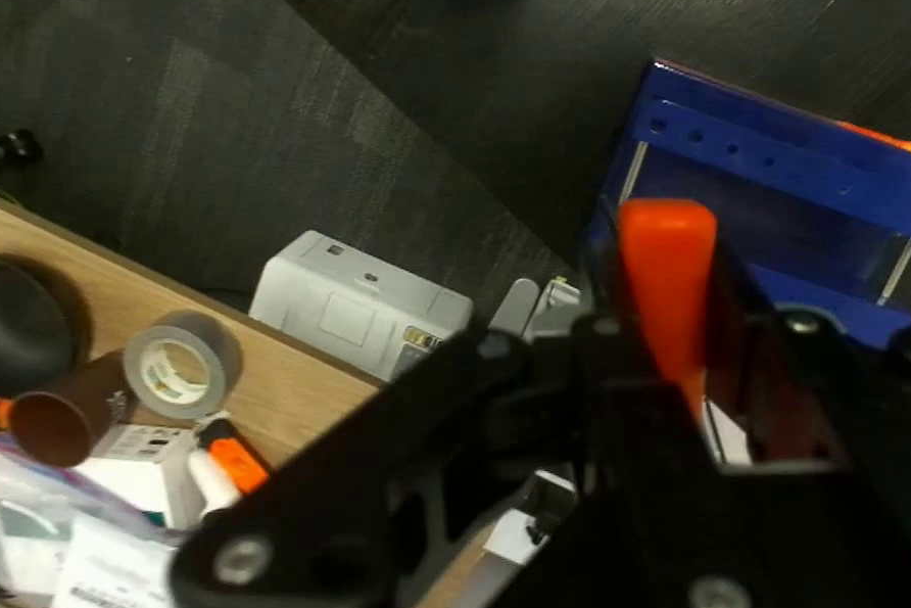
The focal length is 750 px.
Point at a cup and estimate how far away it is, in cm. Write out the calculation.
Pixel: (63, 415)
Endpoints: (58, 378), (92, 449)
Size in pixels = √((92 - 58)² + (449 - 378)²) = 79 px
True size ≈ 8.6 cm
Distance = focal length · true size / size in pixels = 750 · 8.6 / 79 = 81.6 cm
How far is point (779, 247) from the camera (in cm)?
48.3
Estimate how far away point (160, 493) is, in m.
0.861
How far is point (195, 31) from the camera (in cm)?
150.1
